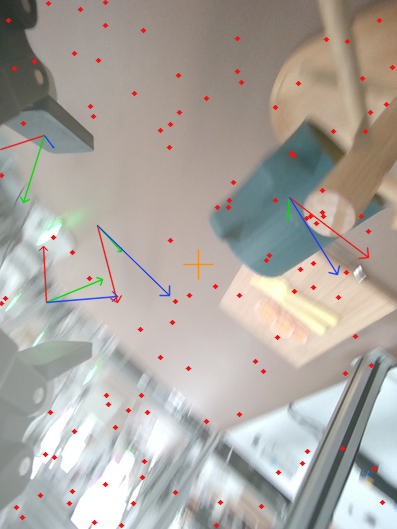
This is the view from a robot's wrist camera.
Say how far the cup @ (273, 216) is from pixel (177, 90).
~15.4 in.
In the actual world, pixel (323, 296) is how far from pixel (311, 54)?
~14.7 in.
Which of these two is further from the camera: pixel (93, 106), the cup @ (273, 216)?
Pixel (93, 106).
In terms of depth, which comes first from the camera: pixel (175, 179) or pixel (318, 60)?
Pixel (318, 60).
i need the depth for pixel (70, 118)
~5.0 in.
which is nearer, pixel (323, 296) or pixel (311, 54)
Pixel (311, 54).
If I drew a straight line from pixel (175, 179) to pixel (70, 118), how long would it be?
~20.8 in.
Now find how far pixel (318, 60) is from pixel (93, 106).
~18.4 in.
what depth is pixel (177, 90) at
~20.0 in.
